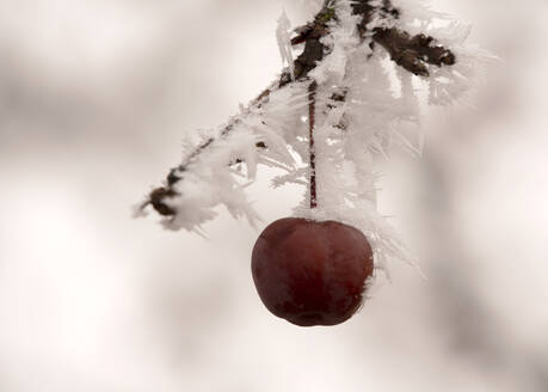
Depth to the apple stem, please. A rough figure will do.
15 centimetres
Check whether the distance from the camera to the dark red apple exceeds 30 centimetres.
No
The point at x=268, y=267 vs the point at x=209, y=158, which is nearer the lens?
The point at x=209, y=158
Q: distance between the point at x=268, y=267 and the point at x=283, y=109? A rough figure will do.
3 centimetres
